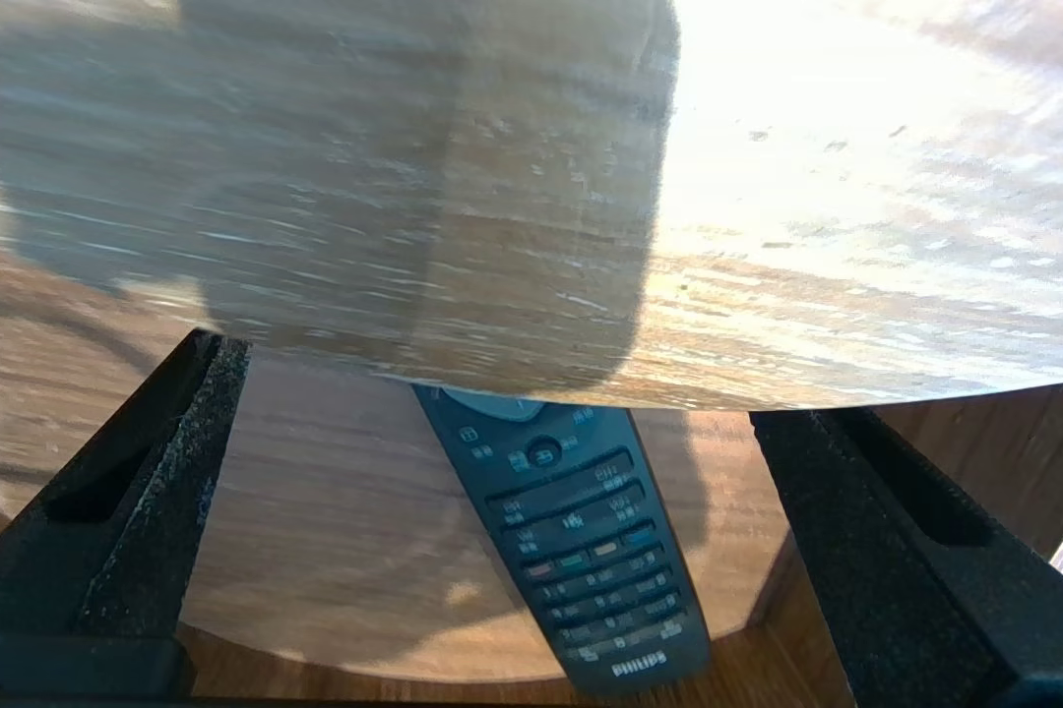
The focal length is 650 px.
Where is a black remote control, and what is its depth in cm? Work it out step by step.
Location: (547, 458)
Opposite edges: (502, 556), (652, 477)
Apparent size = sqrt((652 - 502)^2 + (556 - 477)^2) = 170 px
Actual size: about 4.7 cm
Distance from the camera = focal length * actual size / apparent size = 650 * 4.7 / 170 = 18.0 cm
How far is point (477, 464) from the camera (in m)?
0.169
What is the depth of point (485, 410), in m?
0.159
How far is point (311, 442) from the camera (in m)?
0.188
